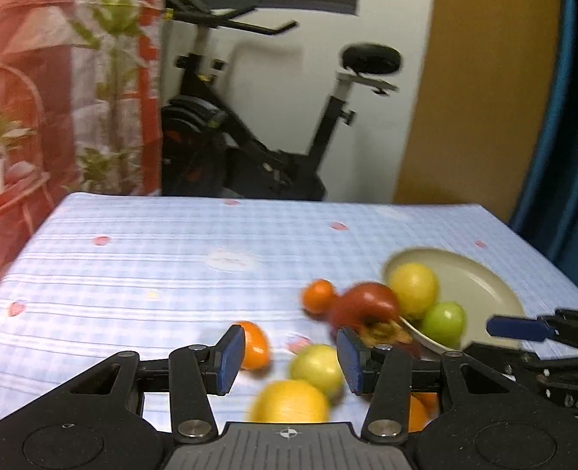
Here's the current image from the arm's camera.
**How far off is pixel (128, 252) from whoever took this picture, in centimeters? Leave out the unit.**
38.5

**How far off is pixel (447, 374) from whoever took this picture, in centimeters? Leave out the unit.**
7.9

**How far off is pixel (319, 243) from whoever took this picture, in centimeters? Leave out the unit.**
45.2

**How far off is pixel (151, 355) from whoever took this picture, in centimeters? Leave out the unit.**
25.7

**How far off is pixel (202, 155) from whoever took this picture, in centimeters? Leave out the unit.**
123.7

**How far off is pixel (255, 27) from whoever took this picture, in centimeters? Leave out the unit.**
114.1

